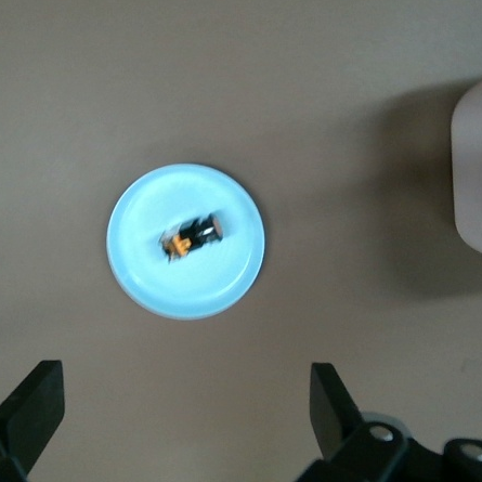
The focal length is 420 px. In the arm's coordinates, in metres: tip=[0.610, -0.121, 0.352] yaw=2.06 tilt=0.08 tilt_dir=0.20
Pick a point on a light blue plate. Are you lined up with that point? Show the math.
Light blue plate: at (196, 286)
Where the gripper would land: (211, 234)
Offset right in the image ≈ -0.020 m
Offset up in the image ≈ -0.071 m
Image right, in the arm's axes = (cos(yaw), sin(yaw)) = (cos(2.06), sin(2.06)) = (-0.470, 0.883)
Image up, in the arm's axes = (-sin(yaw), cos(yaw)) = (-0.883, -0.470)
Move = offset right * image right + offset up * image up = -0.020 * (-0.470, 0.883) + (-0.071) * (-0.883, -0.470) = (0.072, 0.016) m
Goal = tip + move = (0.610, -0.121) + (0.072, 0.016) = (0.682, -0.105) m
Distance to move = sqrt(0.072^2 + 0.016^2) = 0.074 m
Lined up (within 0.02 m)? 0.074 >= 0.02, so no
